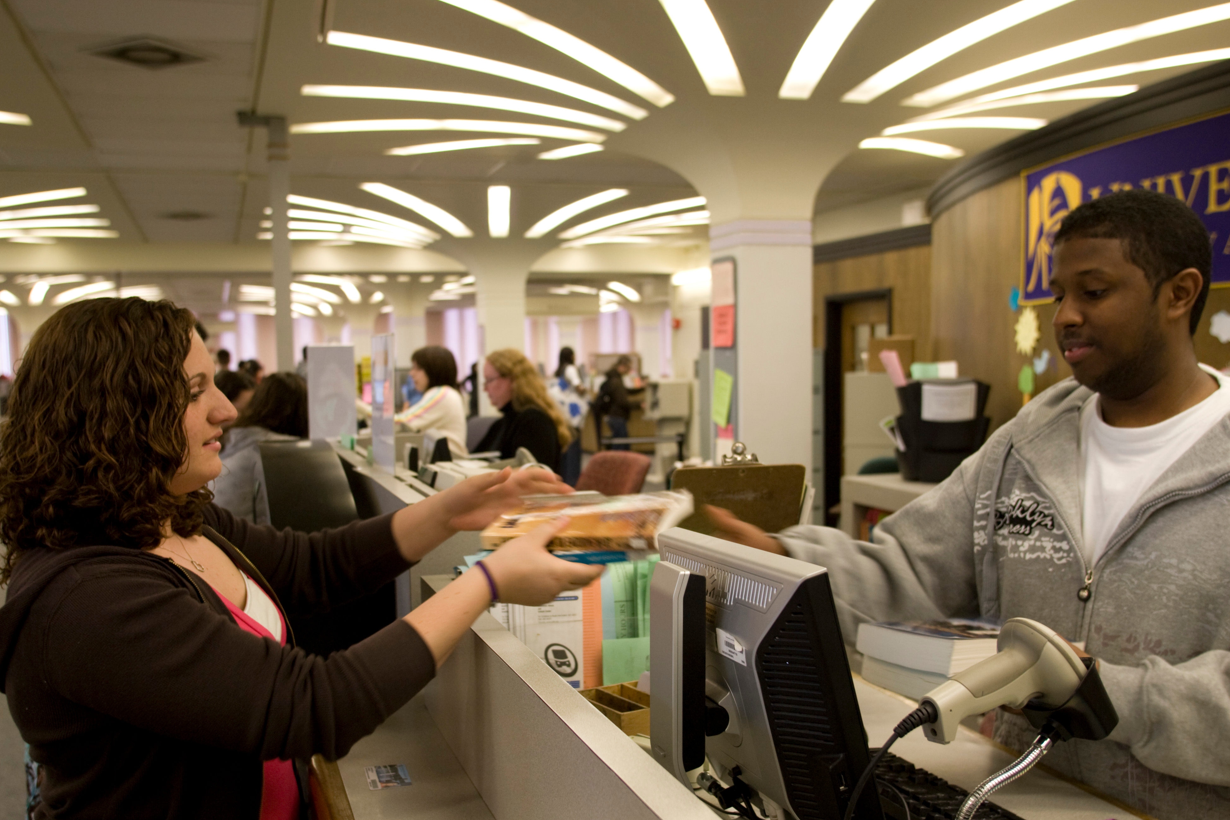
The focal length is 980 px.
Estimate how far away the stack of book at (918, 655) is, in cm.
163.6
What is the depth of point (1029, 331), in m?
5.61
